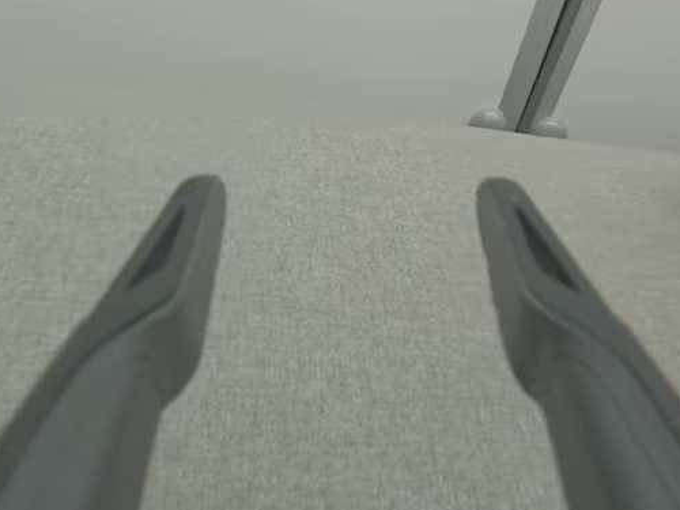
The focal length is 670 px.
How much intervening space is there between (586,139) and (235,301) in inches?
23.83

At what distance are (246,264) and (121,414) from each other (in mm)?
189

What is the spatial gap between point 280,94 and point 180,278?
0.628 metres

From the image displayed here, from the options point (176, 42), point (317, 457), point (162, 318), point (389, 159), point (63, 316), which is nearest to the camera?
point (162, 318)

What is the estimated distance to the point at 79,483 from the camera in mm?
64

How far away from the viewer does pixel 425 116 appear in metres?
0.704

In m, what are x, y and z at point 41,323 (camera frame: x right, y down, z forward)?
(-0.095, 0.021, 0.223)

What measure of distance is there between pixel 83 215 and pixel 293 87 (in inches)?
17.49

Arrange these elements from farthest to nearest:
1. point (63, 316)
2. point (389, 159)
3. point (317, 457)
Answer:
1. point (389, 159)
2. point (63, 316)
3. point (317, 457)

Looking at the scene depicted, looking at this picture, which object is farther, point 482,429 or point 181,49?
point 181,49

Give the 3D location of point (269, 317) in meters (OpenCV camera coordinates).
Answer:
(-0.024, 0.021, 0.239)

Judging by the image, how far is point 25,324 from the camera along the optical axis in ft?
0.727

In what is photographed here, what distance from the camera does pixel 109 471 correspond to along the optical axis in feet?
0.221

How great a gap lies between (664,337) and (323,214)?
147mm

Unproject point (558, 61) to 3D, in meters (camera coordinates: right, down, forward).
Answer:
(0.233, -0.205, 0.674)

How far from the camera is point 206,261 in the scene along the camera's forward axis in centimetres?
9.1

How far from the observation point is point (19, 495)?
6.1cm

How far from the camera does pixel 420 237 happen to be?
290mm

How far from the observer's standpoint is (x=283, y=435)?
206 mm

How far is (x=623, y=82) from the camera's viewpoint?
68.9 centimetres

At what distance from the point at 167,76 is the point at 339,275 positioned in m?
0.477

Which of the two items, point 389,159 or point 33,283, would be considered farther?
point 389,159

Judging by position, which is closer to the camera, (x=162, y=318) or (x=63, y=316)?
(x=162, y=318)
